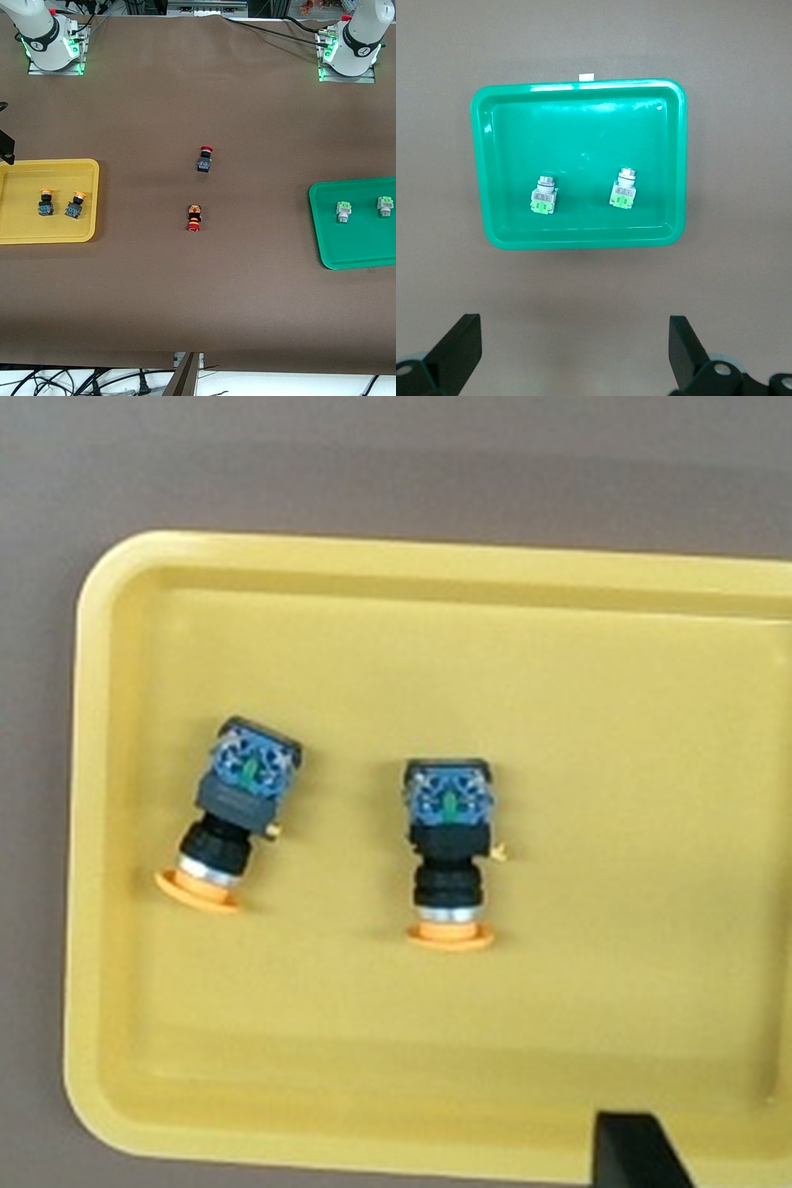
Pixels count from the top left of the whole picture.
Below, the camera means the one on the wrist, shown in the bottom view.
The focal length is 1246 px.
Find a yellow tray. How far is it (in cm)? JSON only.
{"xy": [478, 567], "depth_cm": 50.1}
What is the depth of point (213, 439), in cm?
52.7
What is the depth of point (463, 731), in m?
0.53
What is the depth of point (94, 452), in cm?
52.9
